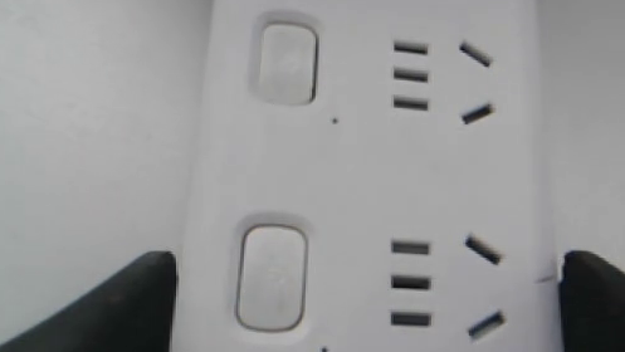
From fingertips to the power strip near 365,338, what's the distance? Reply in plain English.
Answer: Distance from the claw tips to the power strip near 365,338 is estimated at 1.2 cm.
